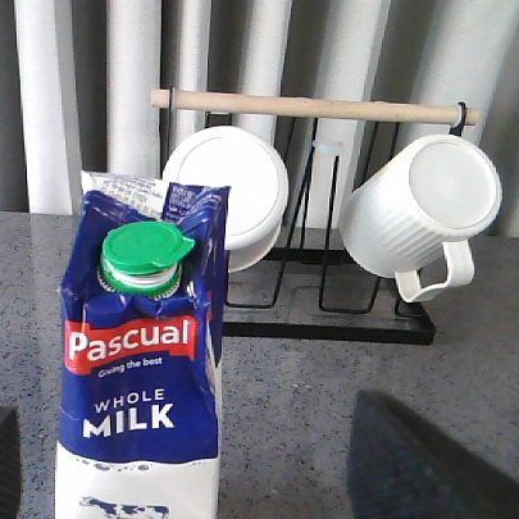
The cup at column 415, row 214 is roughly 0.115 m across.
The cup at column 415, row 214 sits 0.416 m from the camera.
